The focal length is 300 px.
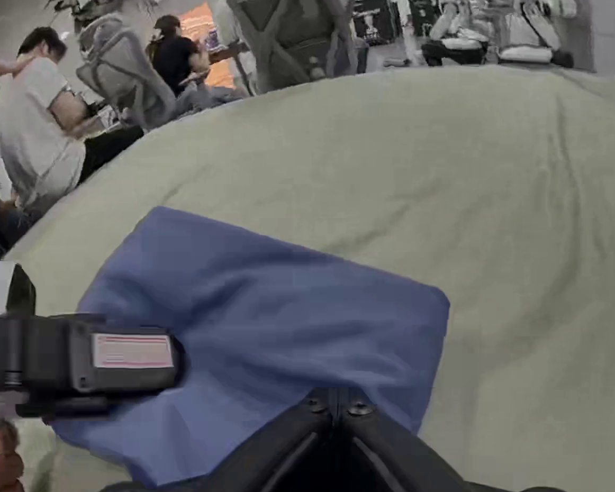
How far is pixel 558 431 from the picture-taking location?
93 mm

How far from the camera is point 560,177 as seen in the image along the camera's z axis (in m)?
0.225

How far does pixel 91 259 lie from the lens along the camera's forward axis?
375mm

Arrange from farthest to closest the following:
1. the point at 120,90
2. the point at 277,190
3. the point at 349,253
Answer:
the point at 120,90 → the point at 277,190 → the point at 349,253

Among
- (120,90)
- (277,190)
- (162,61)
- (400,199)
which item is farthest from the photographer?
(162,61)

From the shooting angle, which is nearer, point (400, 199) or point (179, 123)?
point (400, 199)

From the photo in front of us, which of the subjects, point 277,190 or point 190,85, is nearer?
point 277,190

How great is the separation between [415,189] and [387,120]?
8.89 inches

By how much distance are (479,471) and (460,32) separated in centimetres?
415.0

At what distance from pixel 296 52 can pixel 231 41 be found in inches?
10.87

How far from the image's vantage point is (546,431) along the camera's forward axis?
0.096 metres

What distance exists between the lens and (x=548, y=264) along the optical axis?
0.163 meters

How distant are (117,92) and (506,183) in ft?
5.860

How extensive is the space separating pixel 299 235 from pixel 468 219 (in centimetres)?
14.5

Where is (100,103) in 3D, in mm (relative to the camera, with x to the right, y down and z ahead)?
(-2100, -1396, 2353)

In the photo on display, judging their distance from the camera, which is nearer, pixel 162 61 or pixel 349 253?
pixel 349 253

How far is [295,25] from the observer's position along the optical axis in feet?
3.091

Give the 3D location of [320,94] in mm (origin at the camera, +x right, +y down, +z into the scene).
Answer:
(28, -397, 730)

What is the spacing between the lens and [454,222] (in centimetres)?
22.2

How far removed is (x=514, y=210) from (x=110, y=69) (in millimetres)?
1765

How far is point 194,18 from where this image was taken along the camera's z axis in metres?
5.726

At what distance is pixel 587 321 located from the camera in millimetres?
124

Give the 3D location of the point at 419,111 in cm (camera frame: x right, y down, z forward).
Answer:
(18.3, -22.8, 45.0)
